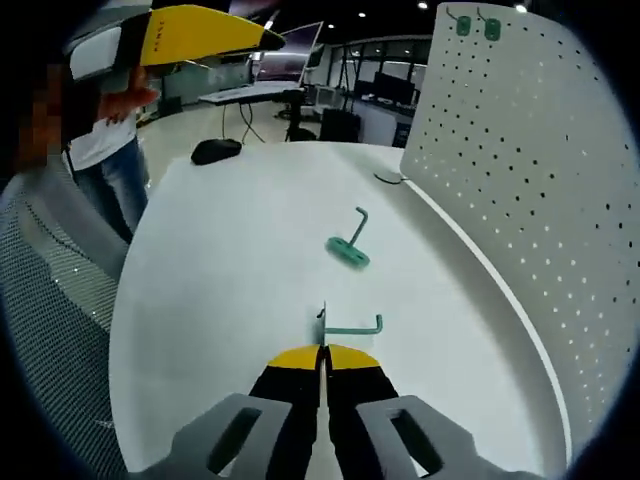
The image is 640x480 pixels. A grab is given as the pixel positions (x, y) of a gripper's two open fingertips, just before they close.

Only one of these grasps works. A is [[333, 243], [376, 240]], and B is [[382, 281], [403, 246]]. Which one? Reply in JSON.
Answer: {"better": "A", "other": "misses"}

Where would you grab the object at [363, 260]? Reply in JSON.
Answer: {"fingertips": [[341, 258], [367, 225]]}

